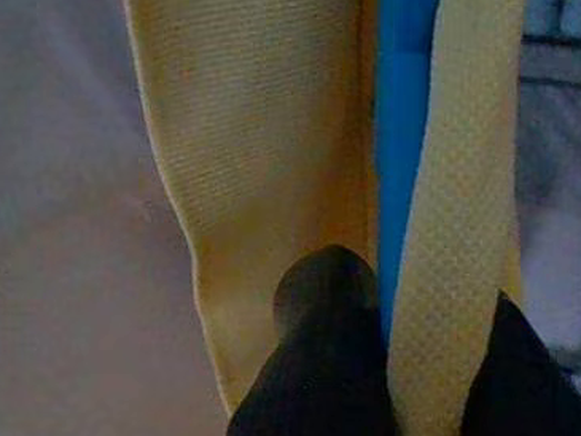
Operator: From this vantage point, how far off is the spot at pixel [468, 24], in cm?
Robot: 6.3
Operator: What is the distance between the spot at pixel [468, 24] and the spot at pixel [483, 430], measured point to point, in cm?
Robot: 3.9
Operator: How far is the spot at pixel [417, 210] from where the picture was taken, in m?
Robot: 0.060
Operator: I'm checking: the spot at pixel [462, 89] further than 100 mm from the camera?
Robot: no
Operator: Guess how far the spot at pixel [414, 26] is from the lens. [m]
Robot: 0.066
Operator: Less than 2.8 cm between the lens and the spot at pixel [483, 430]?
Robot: no
